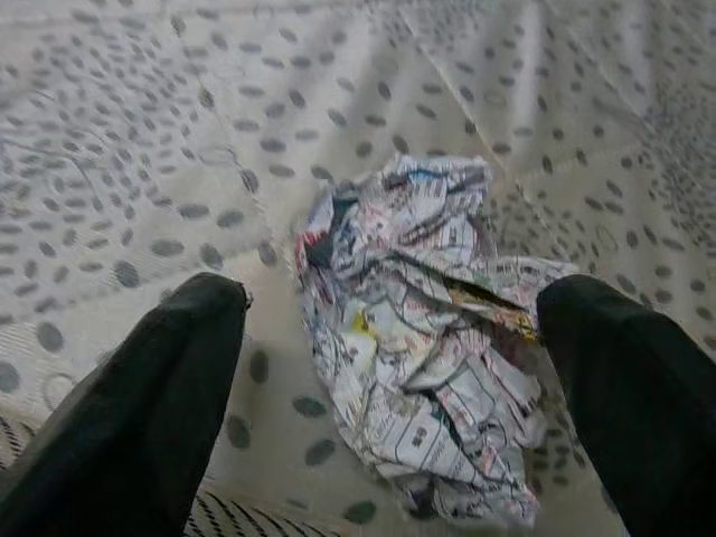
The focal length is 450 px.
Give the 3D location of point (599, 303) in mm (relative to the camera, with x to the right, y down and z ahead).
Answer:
(43, 7, 81)

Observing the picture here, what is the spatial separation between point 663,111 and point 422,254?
194 mm

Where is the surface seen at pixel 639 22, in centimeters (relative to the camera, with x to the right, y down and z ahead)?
(16.0, -13.7, 25.6)

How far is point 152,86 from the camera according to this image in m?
0.151

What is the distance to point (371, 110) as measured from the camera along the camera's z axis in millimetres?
172

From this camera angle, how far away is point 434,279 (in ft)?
0.358

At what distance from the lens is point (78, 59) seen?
14.9 centimetres

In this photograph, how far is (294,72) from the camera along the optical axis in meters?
0.170

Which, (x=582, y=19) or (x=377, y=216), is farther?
(x=582, y=19)

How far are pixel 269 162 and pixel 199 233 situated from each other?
0.034 metres

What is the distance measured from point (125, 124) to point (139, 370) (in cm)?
10.8

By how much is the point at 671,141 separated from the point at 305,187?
184 millimetres

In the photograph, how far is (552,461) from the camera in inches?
5.16

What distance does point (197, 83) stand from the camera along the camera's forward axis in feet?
0.514

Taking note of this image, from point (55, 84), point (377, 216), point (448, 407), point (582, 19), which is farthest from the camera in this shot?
point (582, 19)

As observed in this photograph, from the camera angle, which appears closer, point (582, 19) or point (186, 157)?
point (186, 157)

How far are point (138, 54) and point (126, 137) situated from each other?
0.036 m

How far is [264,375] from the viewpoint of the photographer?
0.398ft

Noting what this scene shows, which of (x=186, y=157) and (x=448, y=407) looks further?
(x=186, y=157)

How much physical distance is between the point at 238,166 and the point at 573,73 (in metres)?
0.171

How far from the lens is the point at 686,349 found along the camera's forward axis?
6.5 centimetres

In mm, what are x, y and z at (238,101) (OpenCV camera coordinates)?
(-41, -57, 158)

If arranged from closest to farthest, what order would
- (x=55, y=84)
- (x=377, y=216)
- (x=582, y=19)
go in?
1. (x=377, y=216)
2. (x=55, y=84)
3. (x=582, y=19)
